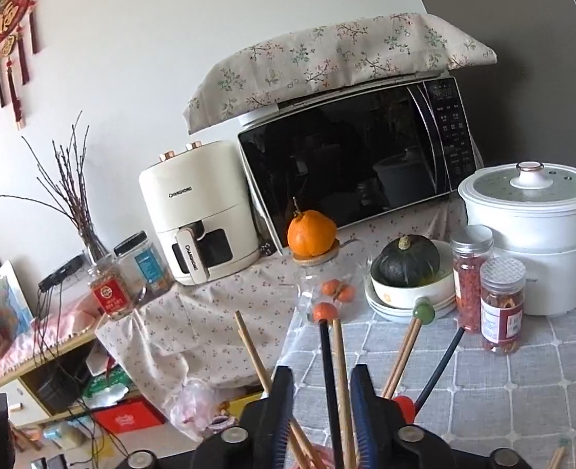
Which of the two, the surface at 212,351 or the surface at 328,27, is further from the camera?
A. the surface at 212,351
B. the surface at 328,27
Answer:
A
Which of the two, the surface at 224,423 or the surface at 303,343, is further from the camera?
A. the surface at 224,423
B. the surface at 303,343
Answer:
A
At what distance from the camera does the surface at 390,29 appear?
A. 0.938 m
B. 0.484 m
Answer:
B
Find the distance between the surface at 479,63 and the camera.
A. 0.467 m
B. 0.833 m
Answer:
A
